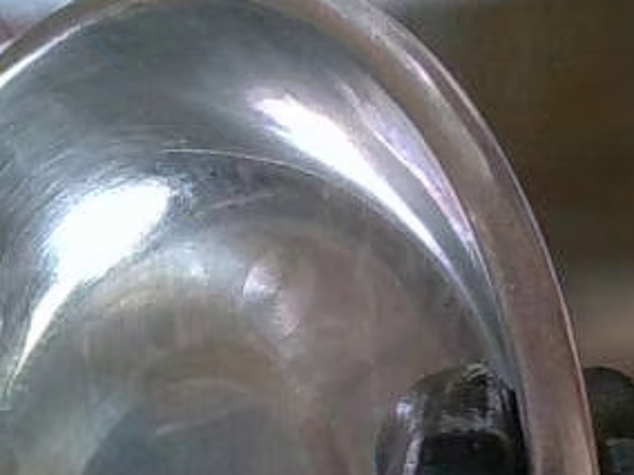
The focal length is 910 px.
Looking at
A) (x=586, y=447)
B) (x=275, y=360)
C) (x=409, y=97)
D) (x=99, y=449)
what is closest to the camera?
(x=586, y=447)

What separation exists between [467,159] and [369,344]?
4.7 cm

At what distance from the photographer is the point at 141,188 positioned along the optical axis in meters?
0.162

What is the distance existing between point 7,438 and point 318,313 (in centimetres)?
7.9

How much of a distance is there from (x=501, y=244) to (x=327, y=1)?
0.126ft

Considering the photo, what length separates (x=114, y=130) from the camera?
0.518 ft

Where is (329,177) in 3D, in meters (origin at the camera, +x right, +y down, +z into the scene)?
(0.002, -0.008, 0.130)

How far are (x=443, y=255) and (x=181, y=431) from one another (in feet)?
0.204

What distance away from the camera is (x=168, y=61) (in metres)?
0.140

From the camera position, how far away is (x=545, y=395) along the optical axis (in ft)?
0.234

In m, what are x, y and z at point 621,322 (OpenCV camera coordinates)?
(0.102, 0.028, 0.290)

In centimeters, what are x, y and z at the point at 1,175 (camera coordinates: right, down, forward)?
(-5.5, -1.0, 17.2)

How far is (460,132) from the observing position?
0.084 metres

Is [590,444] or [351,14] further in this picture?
[351,14]

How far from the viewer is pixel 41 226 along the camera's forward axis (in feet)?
0.573

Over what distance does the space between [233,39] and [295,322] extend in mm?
41

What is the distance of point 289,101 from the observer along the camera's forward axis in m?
0.128

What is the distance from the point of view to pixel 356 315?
0.417 feet

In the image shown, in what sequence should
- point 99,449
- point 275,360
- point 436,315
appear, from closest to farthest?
point 436,315
point 275,360
point 99,449

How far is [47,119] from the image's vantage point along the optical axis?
162mm

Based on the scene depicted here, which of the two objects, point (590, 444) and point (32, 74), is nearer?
point (590, 444)

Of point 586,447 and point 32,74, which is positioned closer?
point 586,447

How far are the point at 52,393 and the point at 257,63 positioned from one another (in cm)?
8.3
